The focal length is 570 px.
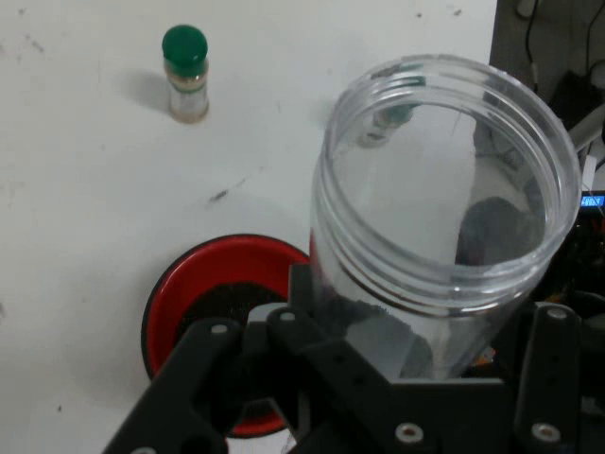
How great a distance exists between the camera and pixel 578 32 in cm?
132.7

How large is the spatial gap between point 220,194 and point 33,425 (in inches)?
9.60

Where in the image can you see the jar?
(443, 218)

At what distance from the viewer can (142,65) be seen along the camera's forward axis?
56.8 centimetres

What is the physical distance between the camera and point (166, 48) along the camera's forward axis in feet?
1.522

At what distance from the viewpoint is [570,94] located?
1.248 meters

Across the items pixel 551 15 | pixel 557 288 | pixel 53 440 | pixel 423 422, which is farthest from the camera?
pixel 551 15

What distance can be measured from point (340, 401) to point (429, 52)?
0.579 meters

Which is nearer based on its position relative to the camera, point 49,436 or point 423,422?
point 423,422

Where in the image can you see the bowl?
(203, 313)

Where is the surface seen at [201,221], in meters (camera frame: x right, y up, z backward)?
(-0.093, 0.004, -0.525)

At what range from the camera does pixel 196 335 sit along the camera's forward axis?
0.452 ft

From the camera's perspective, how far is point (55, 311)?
48.1cm

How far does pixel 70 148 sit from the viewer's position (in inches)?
20.82

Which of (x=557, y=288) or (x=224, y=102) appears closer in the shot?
(x=224, y=102)

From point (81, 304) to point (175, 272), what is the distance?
10.1 centimetres

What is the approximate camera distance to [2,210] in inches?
19.76

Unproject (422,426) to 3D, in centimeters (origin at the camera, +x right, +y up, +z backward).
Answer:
(2.0, -3.3, -9.6)
